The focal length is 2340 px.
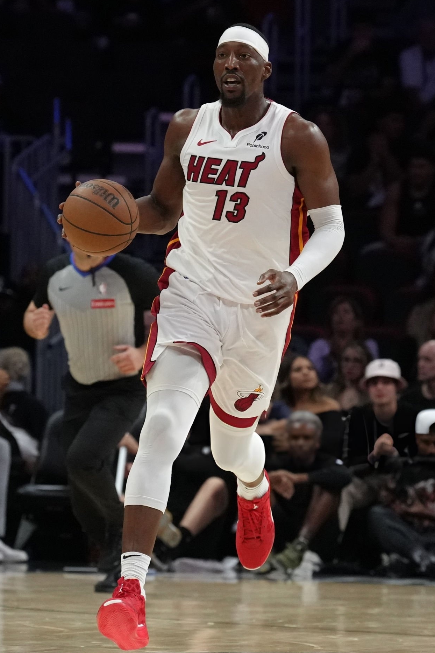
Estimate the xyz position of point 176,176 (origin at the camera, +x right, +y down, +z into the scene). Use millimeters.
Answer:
(-172, -622, 9725)

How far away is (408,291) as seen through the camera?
2248cm

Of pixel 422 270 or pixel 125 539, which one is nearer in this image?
pixel 125 539

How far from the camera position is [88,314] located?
13352 millimetres

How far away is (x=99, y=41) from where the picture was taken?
28.0m

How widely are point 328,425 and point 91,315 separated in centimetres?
396

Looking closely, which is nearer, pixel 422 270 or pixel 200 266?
pixel 200 266

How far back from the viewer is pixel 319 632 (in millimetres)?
9667

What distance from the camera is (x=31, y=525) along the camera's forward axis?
18.0 m

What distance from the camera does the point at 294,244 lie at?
9249 mm

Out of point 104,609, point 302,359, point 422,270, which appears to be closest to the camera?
point 104,609

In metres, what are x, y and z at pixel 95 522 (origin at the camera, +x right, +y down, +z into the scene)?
(-0.71, 1.13, 13.55)

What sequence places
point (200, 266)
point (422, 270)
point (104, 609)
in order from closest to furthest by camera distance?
1. point (104, 609)
2. point (200, 266)
3. point (422, 270)

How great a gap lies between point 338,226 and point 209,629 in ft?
5.98

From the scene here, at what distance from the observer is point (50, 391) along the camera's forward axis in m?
21.3

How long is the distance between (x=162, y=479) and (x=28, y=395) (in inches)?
436

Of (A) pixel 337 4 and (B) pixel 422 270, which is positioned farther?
(A) pixel 337 4

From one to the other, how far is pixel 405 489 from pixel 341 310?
14.8 feet

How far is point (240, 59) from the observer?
9.18 meters

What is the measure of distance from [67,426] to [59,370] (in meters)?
7.99

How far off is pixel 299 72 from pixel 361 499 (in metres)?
12.0

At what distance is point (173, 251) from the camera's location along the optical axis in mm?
9343

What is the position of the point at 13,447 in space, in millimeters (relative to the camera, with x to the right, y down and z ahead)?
(-1586, 938, 18190)
